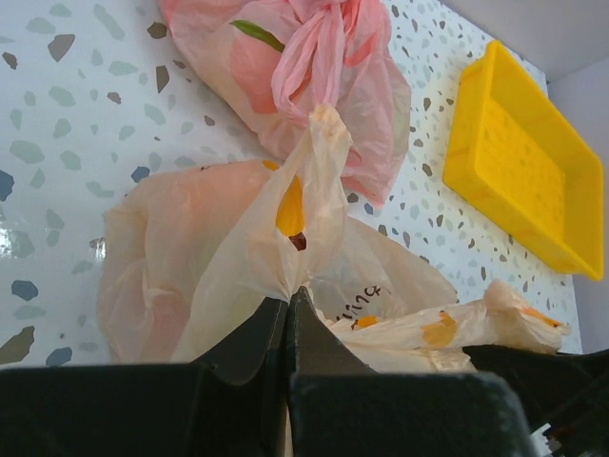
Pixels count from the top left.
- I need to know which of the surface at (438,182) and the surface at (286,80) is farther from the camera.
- the surface at (438,182)
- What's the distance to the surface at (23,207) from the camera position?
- 25.3 cm
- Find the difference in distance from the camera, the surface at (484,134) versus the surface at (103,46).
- 29.8 cm
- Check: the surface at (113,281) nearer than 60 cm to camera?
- yes
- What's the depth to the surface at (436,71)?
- 55.3 cm
